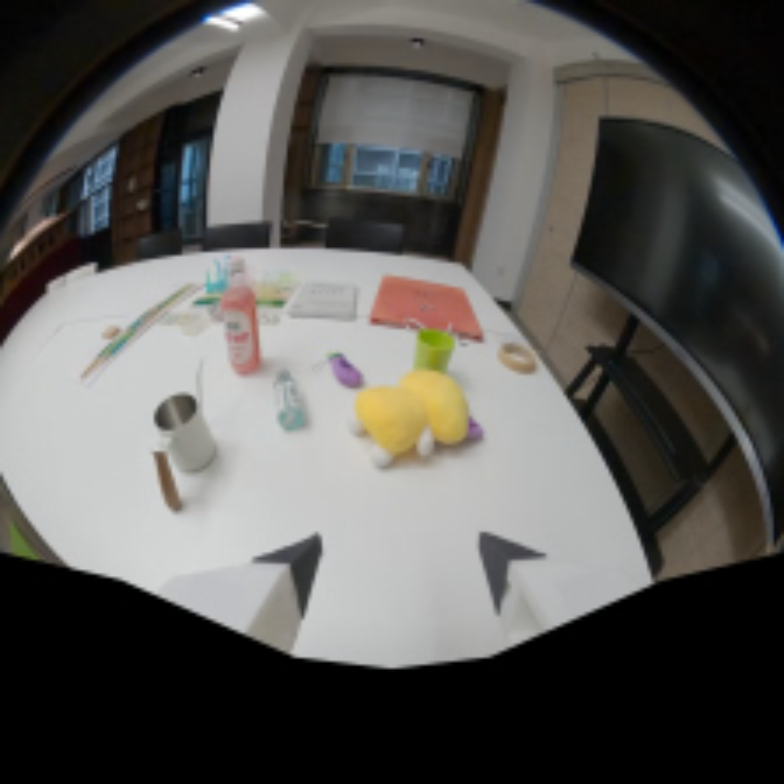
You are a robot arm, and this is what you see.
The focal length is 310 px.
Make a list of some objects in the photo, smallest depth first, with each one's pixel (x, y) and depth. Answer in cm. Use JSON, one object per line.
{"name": "yellow plush toy", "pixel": [428, 407], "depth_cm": 42.6}
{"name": "pink bottle", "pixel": [239, 306], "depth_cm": 44.7}
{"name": "green cup", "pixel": [432, 348], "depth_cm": 52.4}
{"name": "purple eggplant toy", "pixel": [344, 372], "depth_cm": 53.6}
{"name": "tape roll", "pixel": [519, 358], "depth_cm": 72.1}
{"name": "white notebook", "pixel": [313, 299], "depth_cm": 79.9}
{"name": "red folder", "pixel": [400, 299], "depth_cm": 87.3}
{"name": "black chair", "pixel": [243, 236], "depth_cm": 148.8}
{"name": "black chair", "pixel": [166, 243], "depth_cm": 157.3}
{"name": "black chair", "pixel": [355, 236], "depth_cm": 168.8}

